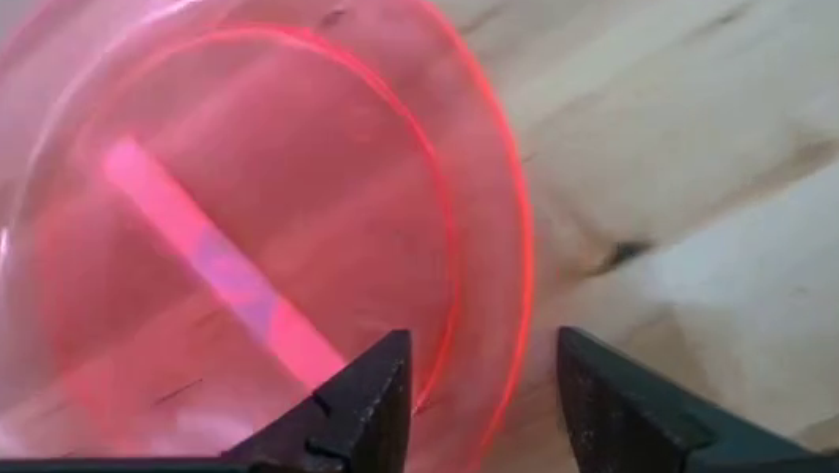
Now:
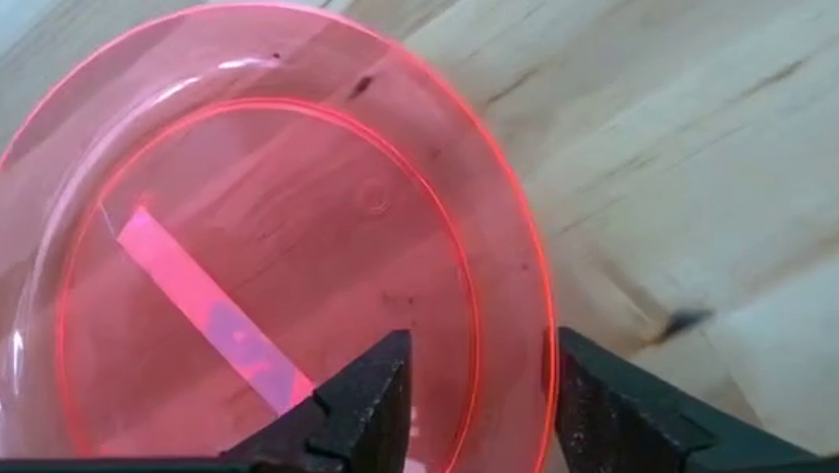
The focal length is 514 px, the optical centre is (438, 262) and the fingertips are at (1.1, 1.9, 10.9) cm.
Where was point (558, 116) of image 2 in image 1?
[524, 50]
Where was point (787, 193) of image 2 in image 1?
[728, 133]
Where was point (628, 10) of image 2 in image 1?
out of view
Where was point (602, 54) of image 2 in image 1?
out of view
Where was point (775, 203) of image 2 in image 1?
[716, 142]
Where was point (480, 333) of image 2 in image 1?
[455, 263]
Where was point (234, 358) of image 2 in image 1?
[218, 283]
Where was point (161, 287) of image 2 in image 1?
[145, 211]
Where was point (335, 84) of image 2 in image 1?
[318, 9]
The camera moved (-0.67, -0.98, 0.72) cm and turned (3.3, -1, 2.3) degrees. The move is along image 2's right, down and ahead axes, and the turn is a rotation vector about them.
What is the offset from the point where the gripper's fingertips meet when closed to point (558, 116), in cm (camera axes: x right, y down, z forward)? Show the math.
Same point in image 1: (524, 50)
Lens distortion: small
Without the rotation = (524, 50) rotated by (-3.3, 1, -2.3) degrees = (523, 80)
Parallax in y = 80 − 116 = -36 px
Pixels from centre = 80 − 262 = -182 px
Depth = (focal length × move down − pixels from centre × move ahead) ÷ parallax = (514 × (-0.98) − (-182) × 0.72) ÷ (-36) = (-503.72 − (-131.04)) ÷ (-36) = -372.68 ÷ (-36) = 10.4 cm
Right of the camera = (x − centre x) × depth ÷ focal length = (558 − 438) × 10.4 ÷ 514 = 2.4 cm
Down from the camera = (y − centre y) × depth ÷ focal length = (116 − 262) × 10.4 ÷ 514 = -3.0 cm
From the fingertips = (right, down, depth) − fingertips = (2.4, -3.0, 10.4) − (1.1, 1.9, 10.9) = (1.3, -4.9, -0.5) cm
Between the fingers? no
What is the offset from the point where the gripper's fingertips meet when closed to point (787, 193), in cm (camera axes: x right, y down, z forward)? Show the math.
Same point in image 1: (728, 133)
Lens distortion: small
Without the rotation = (728, 133) rotated by (-3.3, 1, -2.3) degrees = (731, 151)
Parallax in x = 731 − 787 = -56 px
Pixels from centre = 731 − 438 = 293 px
Depth = (focal length × move right − pixels from centre × move ahead) ÷ parallax = (514 × (-0.67) − 293 × 0.72) ÷ (-56) = (-344.38 − 210.96) ÷ (-56) = -555.34 ÷ (-56) = 9.9 cm
Right of the camera = (x − centre x) × depth ÷ focal length = (787 − 438) × 9.9 ÷ 514 = 6.7 cm
Down from the camera = (y − centre y) × depth ÷ focal length = (193 − 262) × 9.9 ÷ 514 = -1.3 cm
From the fingertips = (right, down, depth) − fingertips = (6.7, -1.3, 9.9) − (1.1, 1.9, 10.9) = (5.6, -3.2, -1.0) cm
Between the fingers? no
